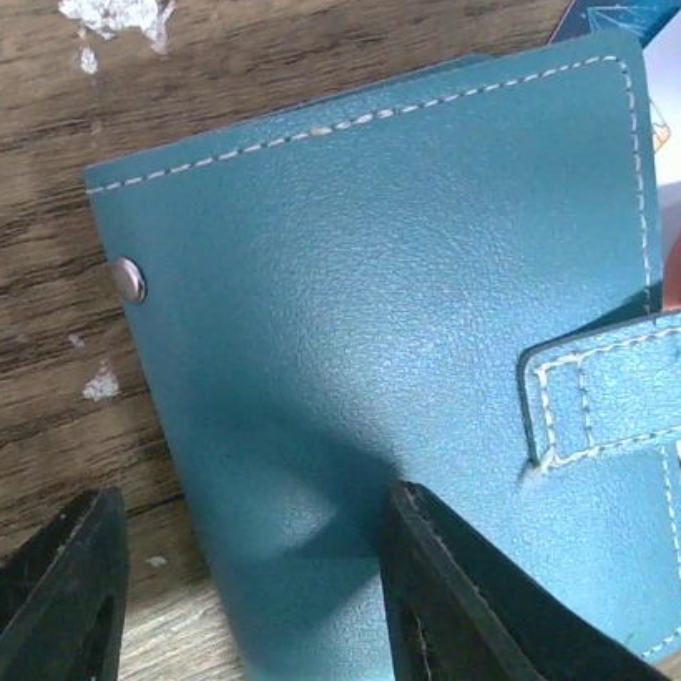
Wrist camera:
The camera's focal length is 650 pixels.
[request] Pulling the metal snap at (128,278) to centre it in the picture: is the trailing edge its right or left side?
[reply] left
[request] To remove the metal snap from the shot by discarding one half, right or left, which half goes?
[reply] left
